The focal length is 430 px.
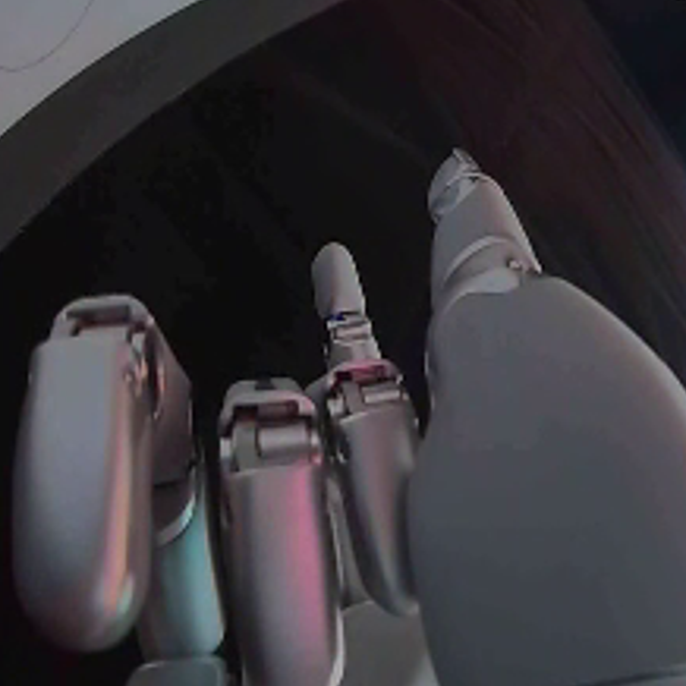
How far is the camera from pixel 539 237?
35.82 inches

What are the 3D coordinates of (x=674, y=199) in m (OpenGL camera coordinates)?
(1.682, 0.617, -1.682)

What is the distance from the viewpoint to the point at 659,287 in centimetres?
120.8

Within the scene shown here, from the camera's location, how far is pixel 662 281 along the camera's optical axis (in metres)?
1.248

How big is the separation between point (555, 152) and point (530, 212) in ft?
1.062

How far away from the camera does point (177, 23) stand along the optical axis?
248mm

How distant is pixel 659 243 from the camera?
4.388ft

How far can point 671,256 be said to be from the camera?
1386 mm

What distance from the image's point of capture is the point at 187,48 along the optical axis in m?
0.279

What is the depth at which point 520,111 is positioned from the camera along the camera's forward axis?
3.502 ft

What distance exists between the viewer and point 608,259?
1063 mm

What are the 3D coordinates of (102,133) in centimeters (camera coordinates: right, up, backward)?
(-17.0, 11.0, -26.2)

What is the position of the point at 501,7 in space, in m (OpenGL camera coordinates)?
(0.514, 0.969, -1.257)
